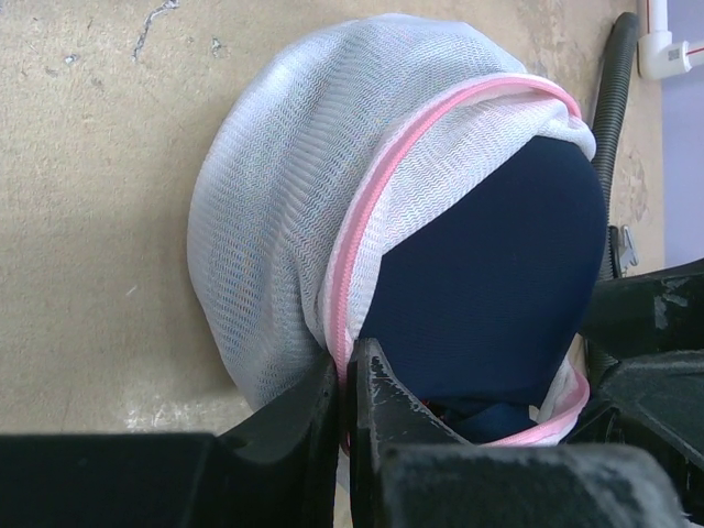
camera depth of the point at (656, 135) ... 57.9 cm
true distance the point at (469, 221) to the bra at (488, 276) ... 2.1 cm
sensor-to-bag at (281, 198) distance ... 13.8 cm
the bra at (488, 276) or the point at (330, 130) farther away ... the bra at (488, 276)
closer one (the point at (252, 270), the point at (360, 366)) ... the point at (360, 366)
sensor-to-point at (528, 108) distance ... 15.3 cm
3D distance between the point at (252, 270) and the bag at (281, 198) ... 2.3 cm
